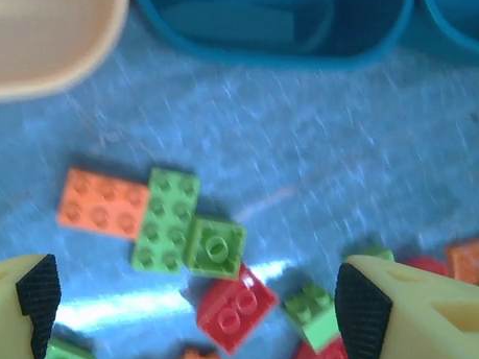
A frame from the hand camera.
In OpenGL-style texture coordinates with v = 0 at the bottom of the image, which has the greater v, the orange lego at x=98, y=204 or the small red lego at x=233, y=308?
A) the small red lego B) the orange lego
B
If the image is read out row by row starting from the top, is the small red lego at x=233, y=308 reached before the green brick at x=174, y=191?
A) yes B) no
B
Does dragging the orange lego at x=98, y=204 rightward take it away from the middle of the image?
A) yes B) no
B
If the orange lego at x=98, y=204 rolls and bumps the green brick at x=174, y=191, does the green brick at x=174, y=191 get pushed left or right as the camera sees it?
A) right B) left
A
